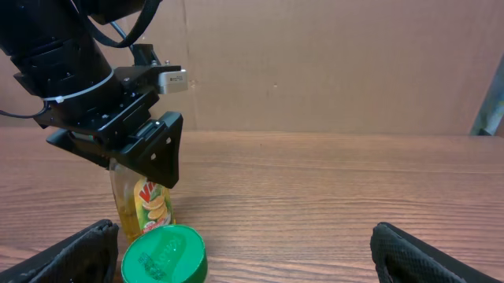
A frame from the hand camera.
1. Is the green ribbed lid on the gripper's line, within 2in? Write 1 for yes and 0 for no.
0
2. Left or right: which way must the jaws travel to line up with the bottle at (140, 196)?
left
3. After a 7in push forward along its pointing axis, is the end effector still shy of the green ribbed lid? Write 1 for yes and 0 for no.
0
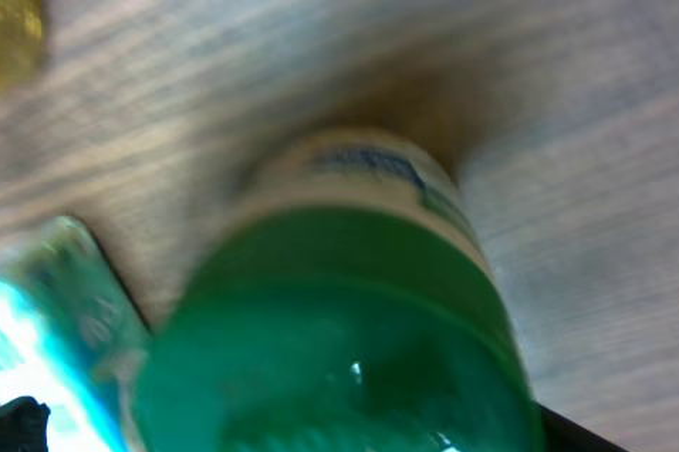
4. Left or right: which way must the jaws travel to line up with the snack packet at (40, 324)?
left
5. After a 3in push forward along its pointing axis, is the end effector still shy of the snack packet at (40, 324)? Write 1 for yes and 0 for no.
0
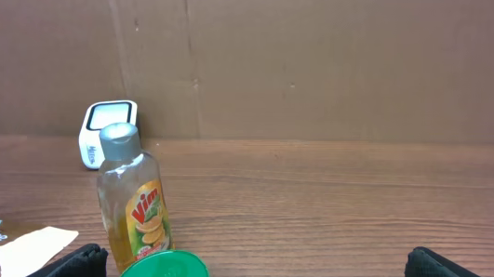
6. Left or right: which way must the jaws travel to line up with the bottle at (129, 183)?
left
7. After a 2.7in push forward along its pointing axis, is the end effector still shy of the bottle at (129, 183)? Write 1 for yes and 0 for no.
1
